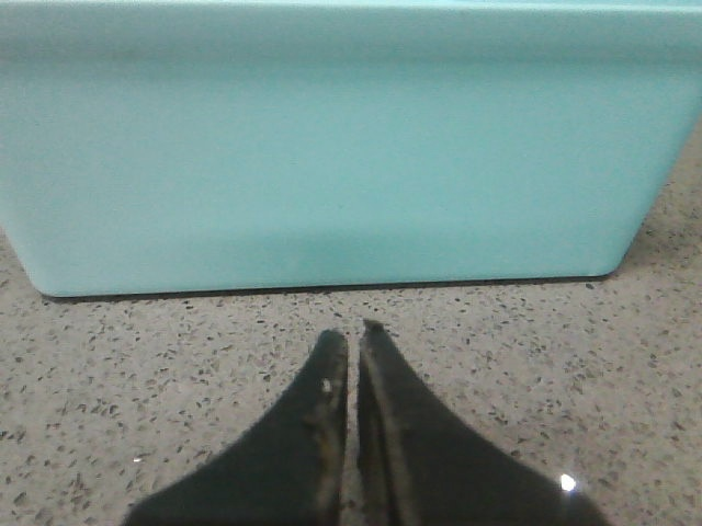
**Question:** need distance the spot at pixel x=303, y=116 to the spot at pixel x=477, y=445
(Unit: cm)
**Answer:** 10.8

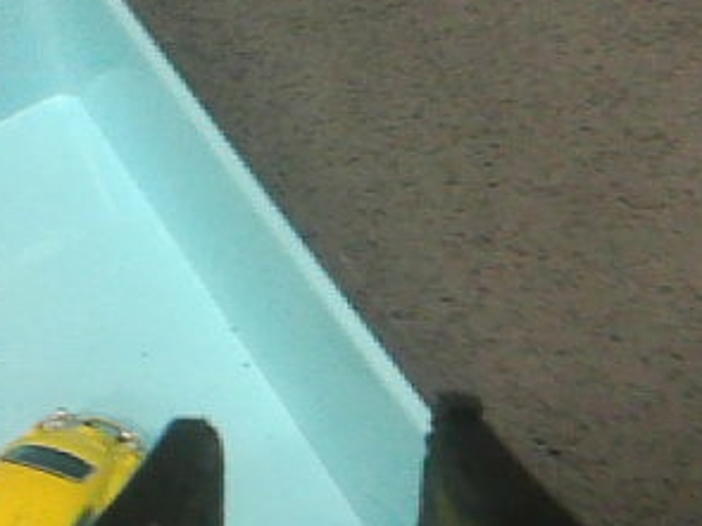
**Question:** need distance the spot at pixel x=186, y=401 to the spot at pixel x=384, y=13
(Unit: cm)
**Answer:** 18.4

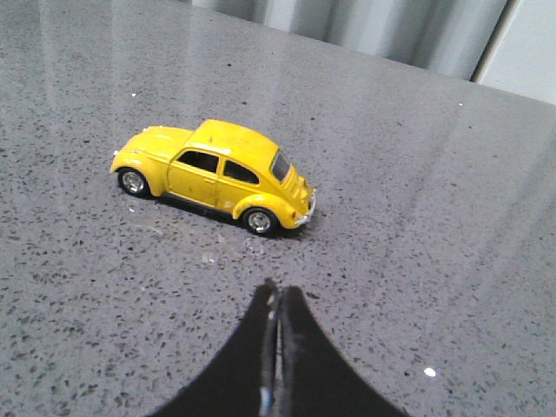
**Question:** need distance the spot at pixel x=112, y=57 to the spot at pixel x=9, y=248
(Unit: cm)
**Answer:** 24.7

